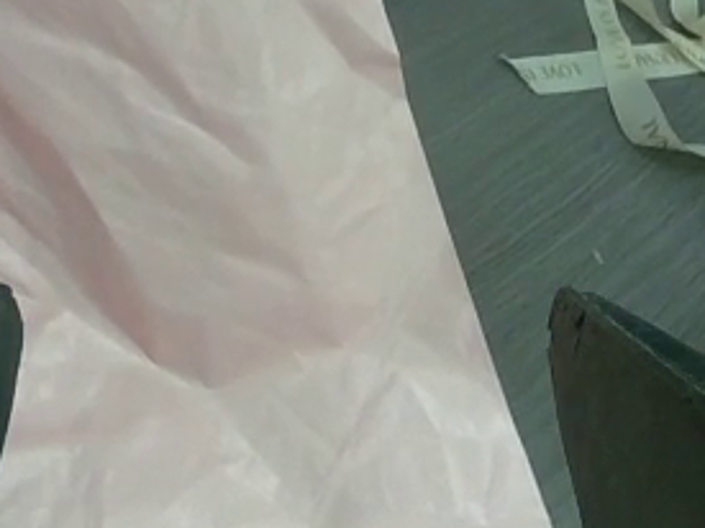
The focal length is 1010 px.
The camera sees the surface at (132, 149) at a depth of 381 mm.
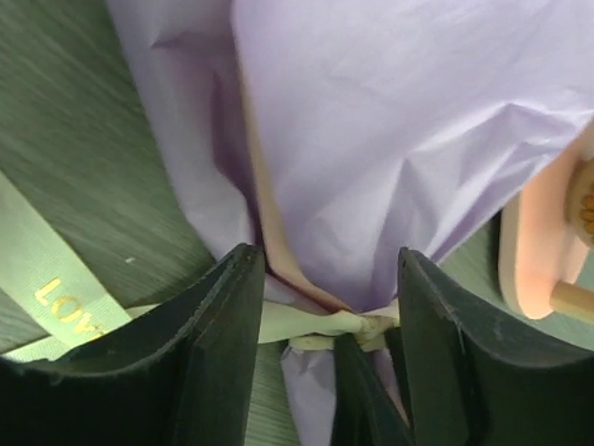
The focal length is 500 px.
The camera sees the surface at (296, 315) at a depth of 217 mm.
